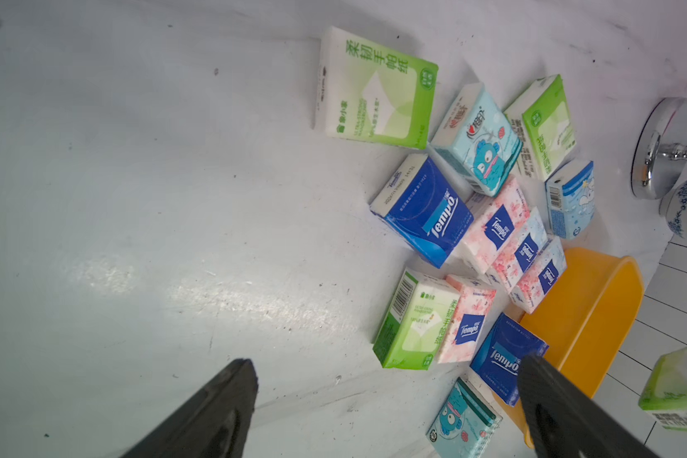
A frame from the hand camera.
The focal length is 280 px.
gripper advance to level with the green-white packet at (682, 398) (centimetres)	6.0
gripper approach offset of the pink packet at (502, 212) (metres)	0.154
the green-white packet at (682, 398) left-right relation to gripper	right
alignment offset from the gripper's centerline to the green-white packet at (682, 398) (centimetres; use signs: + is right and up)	(22.4, -12.0)
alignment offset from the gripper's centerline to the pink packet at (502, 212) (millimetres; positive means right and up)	(111, -25)
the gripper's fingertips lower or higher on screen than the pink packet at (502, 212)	lower
